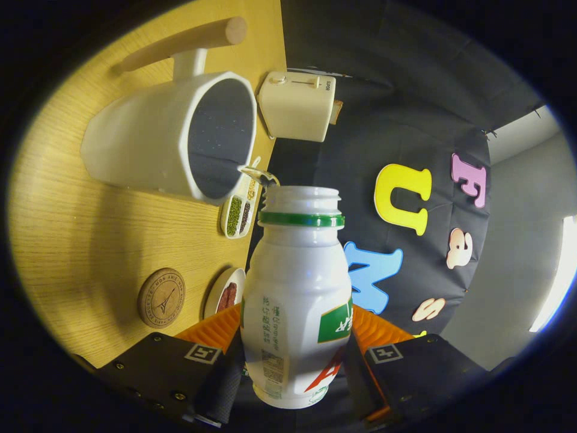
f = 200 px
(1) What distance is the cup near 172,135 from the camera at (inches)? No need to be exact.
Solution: 2 inches
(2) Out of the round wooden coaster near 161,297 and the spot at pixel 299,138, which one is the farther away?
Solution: the spot at pixel 299,138
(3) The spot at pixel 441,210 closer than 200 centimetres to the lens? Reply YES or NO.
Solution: YES
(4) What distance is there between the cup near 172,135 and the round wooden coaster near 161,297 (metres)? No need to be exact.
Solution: 0.19 metres
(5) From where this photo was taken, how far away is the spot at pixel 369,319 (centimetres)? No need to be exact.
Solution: 10 centimetres
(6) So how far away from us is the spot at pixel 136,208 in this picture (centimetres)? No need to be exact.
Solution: 14 centimetres
